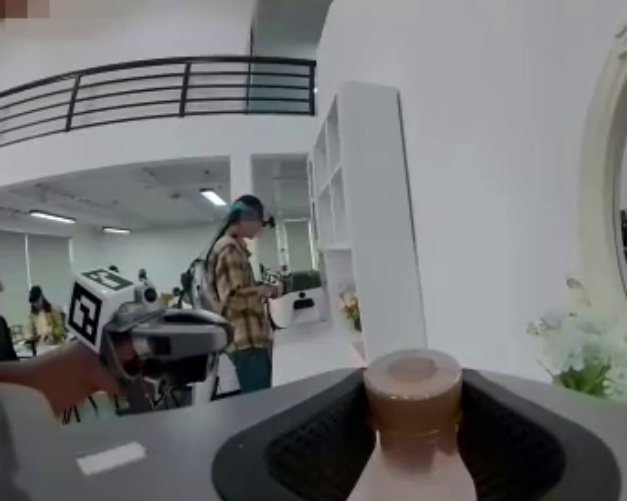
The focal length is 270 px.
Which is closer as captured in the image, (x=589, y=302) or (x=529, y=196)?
(x=589, y=302)

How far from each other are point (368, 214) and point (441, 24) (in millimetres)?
680

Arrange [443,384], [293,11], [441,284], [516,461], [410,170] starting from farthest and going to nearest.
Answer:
[293,11], [410,170], [441,284], [443,384], [516,461]

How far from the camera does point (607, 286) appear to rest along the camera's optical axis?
244mm

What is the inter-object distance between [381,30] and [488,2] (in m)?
0.819

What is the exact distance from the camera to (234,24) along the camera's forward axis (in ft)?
10.468

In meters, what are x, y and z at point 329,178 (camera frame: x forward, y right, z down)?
(1.232, 0.064, -0.320)

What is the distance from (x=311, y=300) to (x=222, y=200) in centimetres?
286.9

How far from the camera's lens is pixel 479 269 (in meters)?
0.618

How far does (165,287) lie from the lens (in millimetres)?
5829

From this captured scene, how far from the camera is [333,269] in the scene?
158.8 cm

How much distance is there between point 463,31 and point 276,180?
3.533 metres

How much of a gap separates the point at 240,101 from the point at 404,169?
278.5 centimetres

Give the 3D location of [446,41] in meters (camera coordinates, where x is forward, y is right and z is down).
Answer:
(0.611, 0.340, -0.619)

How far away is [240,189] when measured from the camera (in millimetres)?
2914

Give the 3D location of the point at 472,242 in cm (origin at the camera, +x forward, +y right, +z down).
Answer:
(63.7, 40.7, -1.7)

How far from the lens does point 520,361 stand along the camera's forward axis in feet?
1.641

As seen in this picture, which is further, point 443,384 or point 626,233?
point 626,233

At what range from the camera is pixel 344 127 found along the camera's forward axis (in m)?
0.960

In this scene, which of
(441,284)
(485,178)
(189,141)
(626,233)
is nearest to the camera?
(626,233)

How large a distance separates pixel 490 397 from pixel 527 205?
537 mm

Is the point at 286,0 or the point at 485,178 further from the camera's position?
the point at 286,0

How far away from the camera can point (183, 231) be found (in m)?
5.887
